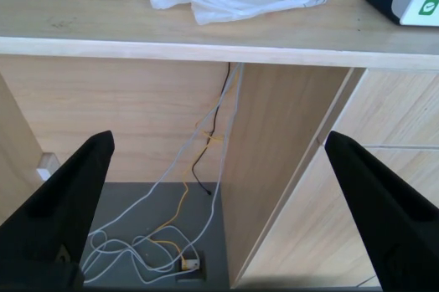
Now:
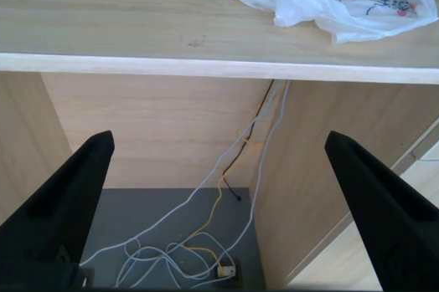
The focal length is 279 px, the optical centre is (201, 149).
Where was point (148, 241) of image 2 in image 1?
[114, 234]
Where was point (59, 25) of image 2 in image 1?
out of view
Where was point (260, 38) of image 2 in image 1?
[125, 18]
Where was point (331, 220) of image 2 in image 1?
[268, 210]
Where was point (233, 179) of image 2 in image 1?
[202, 173]
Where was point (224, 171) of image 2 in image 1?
[193, 166]
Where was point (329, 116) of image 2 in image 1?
[268, 106]
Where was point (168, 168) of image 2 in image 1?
[137, 162]
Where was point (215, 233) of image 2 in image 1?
[183, 227]
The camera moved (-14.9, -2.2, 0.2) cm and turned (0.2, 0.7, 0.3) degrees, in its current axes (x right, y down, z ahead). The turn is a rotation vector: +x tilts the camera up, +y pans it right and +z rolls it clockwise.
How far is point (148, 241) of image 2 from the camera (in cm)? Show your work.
In image 1: (114, 234)
Lens distortion: small
Without the rotation = (114, 234) rotated by (-0.2, -0.7, -0.3) degrees = (111, 236)
Disparity in x = 111 - 148 = -37 px
Pixels from centre = 111 - 201 = -90 px
Depth = (focal length * move right - pixels from centre * move ahead) / disparity = (279 * (-14.9) - (-90) * 0.2) / (-37) = (-4157.1 - (-18)) / (-37) = -4139.1 / (-37) = 111.9 cm
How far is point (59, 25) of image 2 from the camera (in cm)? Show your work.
In image 1: out of view, so can't triangulate
Estimated depth ≈ 28.6 cm
